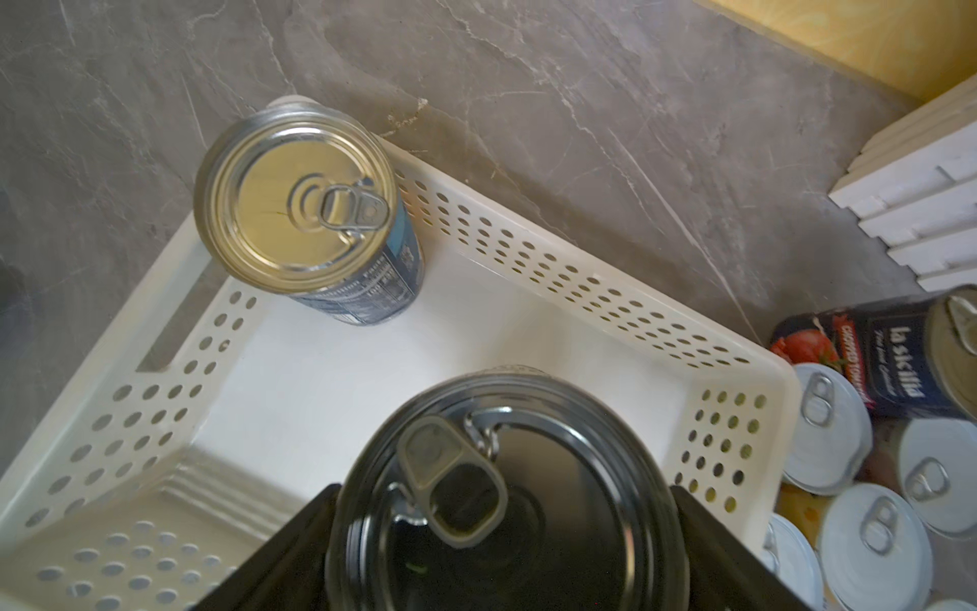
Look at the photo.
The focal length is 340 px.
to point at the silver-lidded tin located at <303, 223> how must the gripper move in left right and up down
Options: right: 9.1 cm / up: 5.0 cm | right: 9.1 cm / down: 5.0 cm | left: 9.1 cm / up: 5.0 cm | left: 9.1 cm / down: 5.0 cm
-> left: 9.1 cm / up: 5.0 cm
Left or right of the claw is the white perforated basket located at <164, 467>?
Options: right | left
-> left
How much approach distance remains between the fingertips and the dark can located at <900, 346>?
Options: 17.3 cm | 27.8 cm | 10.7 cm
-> 10.7 cm
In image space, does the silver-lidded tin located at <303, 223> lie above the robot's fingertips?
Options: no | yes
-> yes
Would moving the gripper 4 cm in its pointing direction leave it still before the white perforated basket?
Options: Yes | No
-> Yes
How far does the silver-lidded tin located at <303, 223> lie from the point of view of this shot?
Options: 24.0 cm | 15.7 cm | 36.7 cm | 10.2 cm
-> 15.7 cm
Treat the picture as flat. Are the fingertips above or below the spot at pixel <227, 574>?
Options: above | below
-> above
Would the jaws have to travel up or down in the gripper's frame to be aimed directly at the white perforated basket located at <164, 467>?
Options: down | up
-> down
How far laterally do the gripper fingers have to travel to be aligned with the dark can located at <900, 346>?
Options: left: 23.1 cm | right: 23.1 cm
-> right: 23.1 cm
